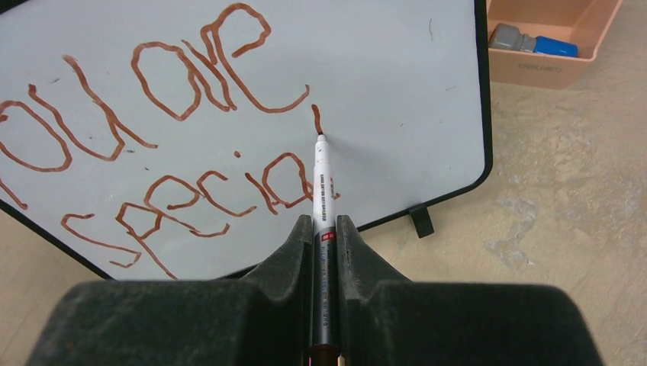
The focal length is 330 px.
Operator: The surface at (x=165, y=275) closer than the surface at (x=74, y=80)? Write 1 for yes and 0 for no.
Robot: 0
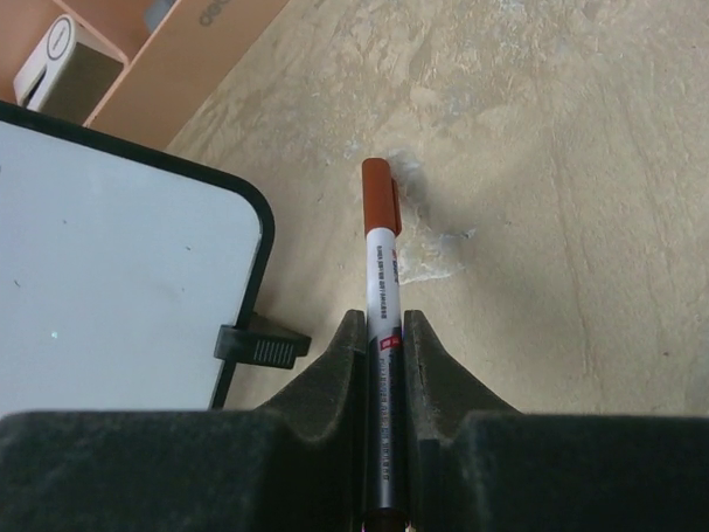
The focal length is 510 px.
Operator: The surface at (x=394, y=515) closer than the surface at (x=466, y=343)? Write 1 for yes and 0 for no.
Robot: 1
